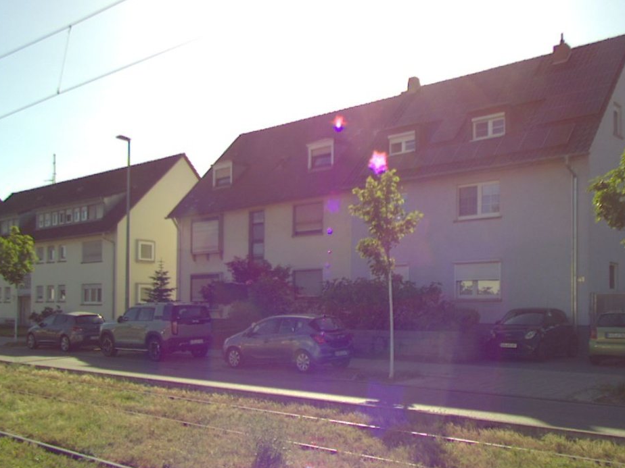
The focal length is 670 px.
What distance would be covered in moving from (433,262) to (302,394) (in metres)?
14.8

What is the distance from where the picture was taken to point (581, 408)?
10.5 meters

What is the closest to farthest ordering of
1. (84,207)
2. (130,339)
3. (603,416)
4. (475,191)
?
(603,416), (130,339), (475,191), (84,207)

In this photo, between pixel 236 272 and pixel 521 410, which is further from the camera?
pixel 236 272

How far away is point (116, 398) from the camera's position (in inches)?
436

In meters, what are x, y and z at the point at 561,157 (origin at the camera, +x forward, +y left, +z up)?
(22.27, -8.13, 2.42)

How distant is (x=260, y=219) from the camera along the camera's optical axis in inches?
1292

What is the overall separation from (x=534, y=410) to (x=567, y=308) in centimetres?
1313

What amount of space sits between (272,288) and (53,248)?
26.9 meters

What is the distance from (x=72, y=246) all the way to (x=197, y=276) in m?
13.6

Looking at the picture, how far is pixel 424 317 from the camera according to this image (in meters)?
21.9

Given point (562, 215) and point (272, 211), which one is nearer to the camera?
point (562, 215)

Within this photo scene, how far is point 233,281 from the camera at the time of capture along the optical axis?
29.2m

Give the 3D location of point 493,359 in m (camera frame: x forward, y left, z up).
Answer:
(19.49, -5.31, -3.59)

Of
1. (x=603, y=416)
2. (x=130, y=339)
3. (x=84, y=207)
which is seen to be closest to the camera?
(x=603, y=416)

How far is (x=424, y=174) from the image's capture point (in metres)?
25.5

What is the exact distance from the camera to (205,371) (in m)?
17.5

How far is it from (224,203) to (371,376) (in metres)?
19.7

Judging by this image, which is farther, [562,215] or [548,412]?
[562,215]

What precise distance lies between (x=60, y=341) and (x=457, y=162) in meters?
16.1

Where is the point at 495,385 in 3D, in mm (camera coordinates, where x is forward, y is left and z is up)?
(13898, -3840, -3076)

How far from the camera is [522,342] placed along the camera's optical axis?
61.2 ft

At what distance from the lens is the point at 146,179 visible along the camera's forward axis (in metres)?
44.6
